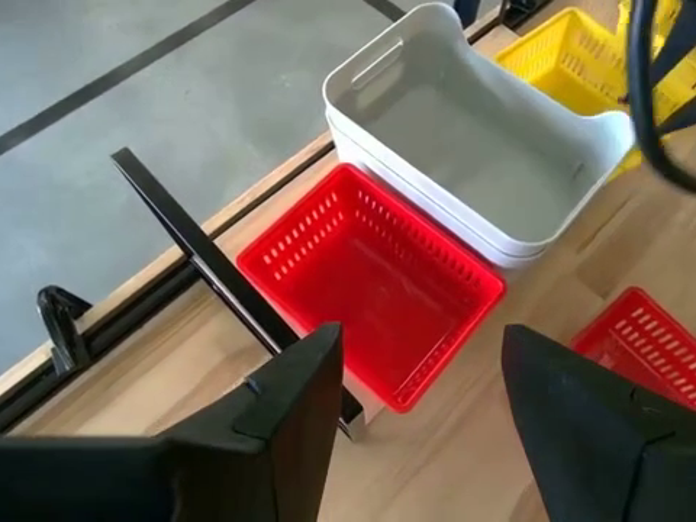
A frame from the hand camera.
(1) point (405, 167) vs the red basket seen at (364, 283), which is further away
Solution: the red basket seen at (364, 283)
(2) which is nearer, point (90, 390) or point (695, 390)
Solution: point (695, 390)
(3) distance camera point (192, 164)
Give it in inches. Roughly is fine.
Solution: about 60 inches
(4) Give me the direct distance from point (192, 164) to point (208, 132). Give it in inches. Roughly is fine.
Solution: about 5 inches
